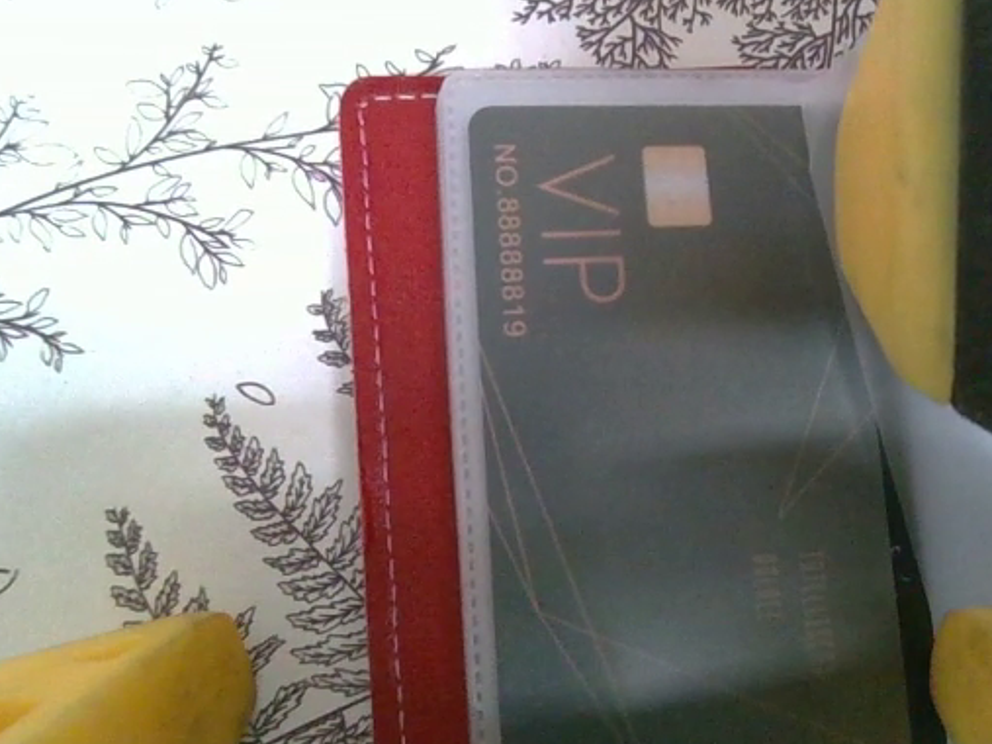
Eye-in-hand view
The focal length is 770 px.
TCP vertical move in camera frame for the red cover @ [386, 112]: Up
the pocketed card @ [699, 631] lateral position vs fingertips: 0.4 in right
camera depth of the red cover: 4.0 in
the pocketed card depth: 3.5 in
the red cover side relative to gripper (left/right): Left
